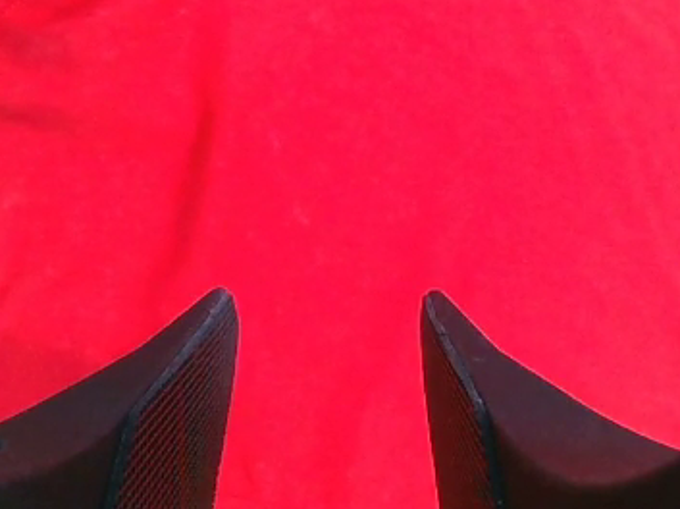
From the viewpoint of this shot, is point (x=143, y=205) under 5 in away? no
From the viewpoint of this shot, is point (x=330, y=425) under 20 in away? yes
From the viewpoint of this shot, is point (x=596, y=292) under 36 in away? yes
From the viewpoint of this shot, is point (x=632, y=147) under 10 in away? no
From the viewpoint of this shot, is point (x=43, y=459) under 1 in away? no
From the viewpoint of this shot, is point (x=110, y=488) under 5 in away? yes
